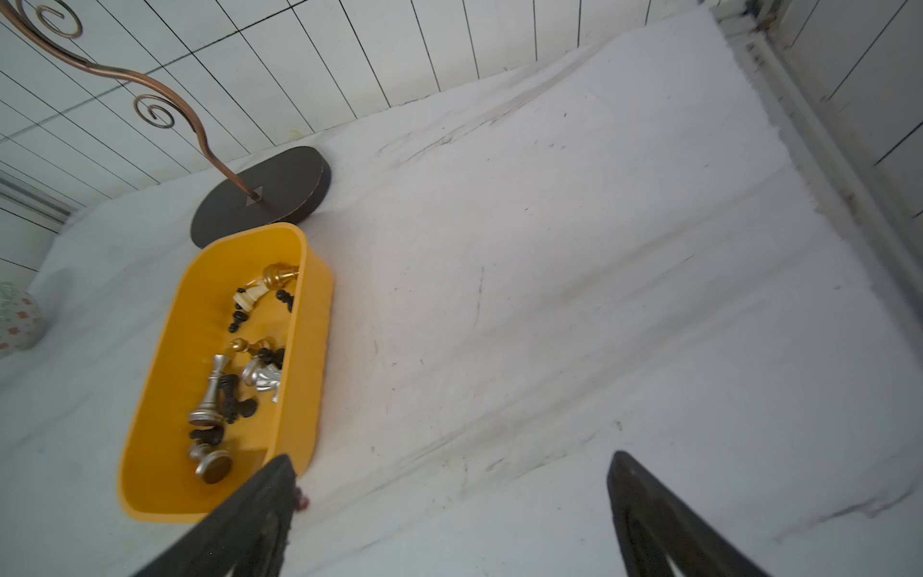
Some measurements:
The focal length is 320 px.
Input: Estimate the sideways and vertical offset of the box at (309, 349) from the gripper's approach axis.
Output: 5.1 inches left and 3.6 inches down
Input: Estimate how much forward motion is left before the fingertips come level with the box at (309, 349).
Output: Around 7.0 inches
